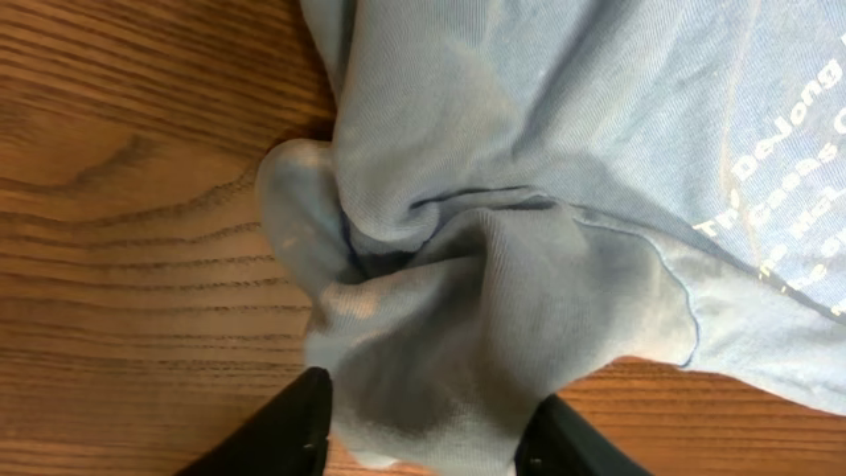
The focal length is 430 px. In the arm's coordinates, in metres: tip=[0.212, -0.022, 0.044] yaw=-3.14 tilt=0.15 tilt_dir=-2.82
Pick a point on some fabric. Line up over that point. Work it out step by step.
Fabric: pixel (562, 210)
Going straight down, the gripper lands at: (420, 390)
Error right in the image ≈ 0.052 m
Error up in the image ≈ 0.023 m
Image right, in the arm's axes = (cos(yaw), sin(yaw)) = (cos(-3.14), sin(-3.14)) = (-1.000, -0.002)
Image up, in the arm's axes = (-sin(yaw), cos(yaw)) = (0.002, -1.000)
Move = error right × image right + error up × image up = 0.052 × (-1.000, -0.002) + 0.023 × (0.002, -1.000) = (-0.052, -0.023) m
Target = tip + move = (0.212, -0.022) + (-0.052, -0.023) = (0.160, -0.045) m
Distance to move = √((-0.052)² + (-0.023)²) = 0.057 m
Lined up before the move (within 0.02 m)? 0.057 ≥ 0.02, so no
